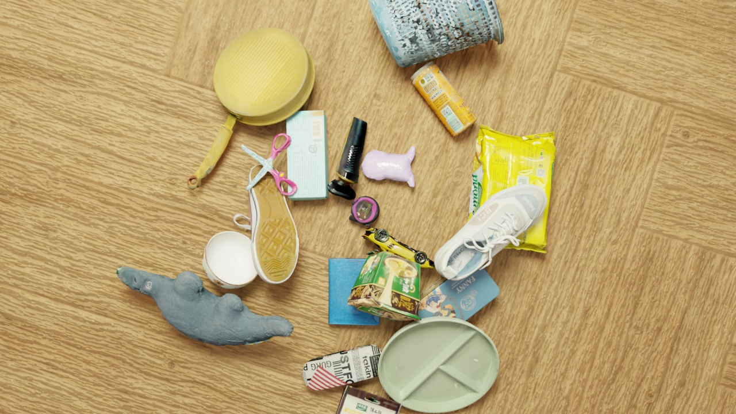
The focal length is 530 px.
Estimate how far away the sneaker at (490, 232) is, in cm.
94.7
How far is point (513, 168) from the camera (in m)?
0.992
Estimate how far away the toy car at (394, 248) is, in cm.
102.5
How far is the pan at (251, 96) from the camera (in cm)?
102.2
